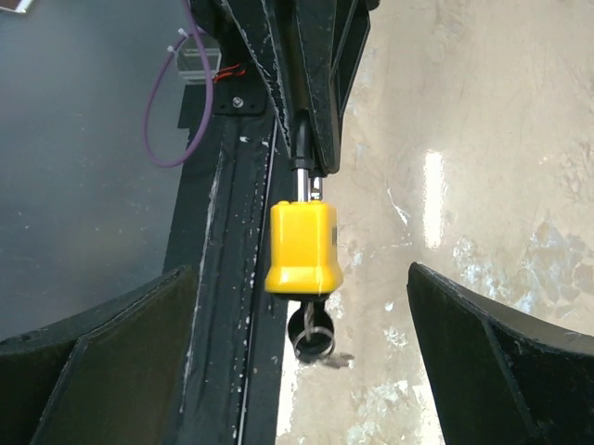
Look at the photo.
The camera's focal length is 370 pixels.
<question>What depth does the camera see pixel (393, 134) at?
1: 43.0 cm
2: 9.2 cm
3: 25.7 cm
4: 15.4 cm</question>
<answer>1</answer>
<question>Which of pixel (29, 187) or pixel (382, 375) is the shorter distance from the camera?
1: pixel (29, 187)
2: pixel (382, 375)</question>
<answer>2</answer>
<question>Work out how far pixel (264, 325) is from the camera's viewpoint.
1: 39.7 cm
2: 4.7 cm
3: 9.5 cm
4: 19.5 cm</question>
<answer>1</answer>
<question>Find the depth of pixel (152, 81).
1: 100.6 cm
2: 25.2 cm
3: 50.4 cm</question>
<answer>3</answer>
